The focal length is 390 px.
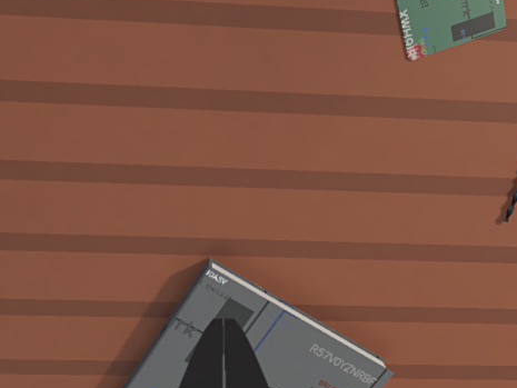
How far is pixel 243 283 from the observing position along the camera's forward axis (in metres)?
0.237

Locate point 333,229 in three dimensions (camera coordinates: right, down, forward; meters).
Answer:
(0.044, 0.022, 0.239)

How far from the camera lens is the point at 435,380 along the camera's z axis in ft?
0.891

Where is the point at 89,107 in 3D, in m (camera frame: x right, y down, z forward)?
(-0.092, -0.047, 0.208)

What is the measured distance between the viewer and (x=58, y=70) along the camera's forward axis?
20.2 centimetres

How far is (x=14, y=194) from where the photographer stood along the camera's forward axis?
0.701 ft

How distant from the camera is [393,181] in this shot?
23.6 cm

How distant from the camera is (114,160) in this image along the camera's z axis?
21.6 cm

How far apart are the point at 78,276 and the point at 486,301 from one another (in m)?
0.259

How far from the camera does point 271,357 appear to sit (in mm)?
239

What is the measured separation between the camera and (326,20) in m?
0.212

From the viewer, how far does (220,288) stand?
0.738 ft

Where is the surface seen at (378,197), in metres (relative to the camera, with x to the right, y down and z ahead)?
(0.071, 0.002, 0.237)
